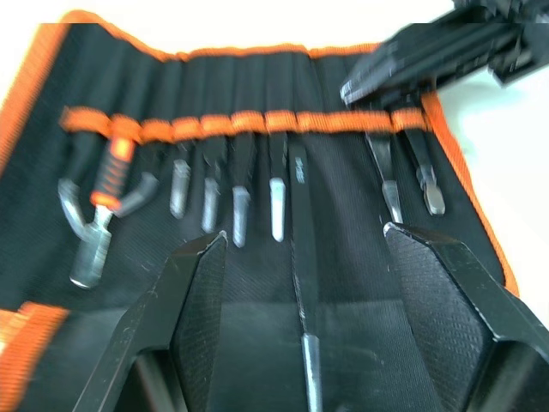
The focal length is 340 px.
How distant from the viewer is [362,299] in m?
0.119

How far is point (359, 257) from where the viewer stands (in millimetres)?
129

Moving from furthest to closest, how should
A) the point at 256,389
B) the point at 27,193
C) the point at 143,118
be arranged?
the point at 143,118 > the point at 27,193 > the point at 256,389

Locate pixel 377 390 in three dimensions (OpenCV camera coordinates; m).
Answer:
(0.032, 0.057, 0.102)

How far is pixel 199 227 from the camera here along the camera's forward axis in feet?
0.458

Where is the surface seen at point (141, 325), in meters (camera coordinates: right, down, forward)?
(-0.023, 0.021, 0.057)

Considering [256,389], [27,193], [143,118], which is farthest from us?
[143,118]

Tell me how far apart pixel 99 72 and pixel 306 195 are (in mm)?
127

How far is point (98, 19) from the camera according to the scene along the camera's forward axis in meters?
0.181

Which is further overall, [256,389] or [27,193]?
[27,193]

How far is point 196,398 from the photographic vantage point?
6.6 centimetres

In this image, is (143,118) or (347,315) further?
(143,118)

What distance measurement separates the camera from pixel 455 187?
14.3cm

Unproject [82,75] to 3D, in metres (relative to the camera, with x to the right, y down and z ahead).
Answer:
(-0.096, -0.065, 0.169)

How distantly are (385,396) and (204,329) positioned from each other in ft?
0.214

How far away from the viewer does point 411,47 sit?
14.7cm

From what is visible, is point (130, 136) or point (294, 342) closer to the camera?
point (294, 342)

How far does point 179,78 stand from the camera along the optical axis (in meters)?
0.188

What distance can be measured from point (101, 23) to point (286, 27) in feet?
0.348

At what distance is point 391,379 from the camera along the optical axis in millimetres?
104

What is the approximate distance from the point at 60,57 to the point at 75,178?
2.53 inches

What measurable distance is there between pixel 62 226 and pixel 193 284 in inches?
3.87

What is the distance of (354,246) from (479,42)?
10.2 cm
